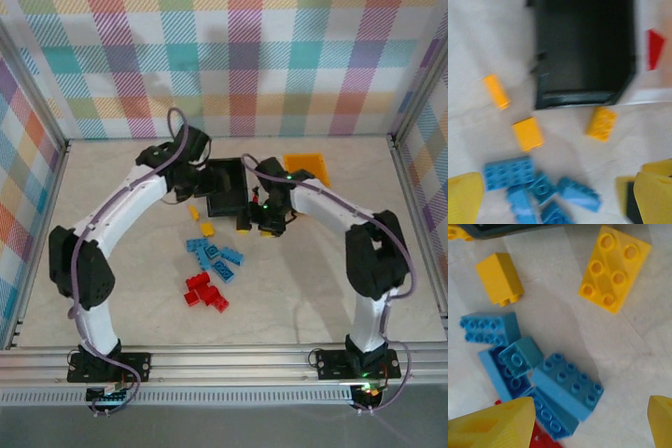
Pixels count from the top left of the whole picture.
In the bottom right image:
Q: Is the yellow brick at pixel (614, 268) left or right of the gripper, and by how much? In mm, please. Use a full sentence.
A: Compared with the fingertips, the yellow brick at pixel (614, 268) sits off to the side by 15 mm right.
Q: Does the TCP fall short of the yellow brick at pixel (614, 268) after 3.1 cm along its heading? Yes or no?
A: Yes
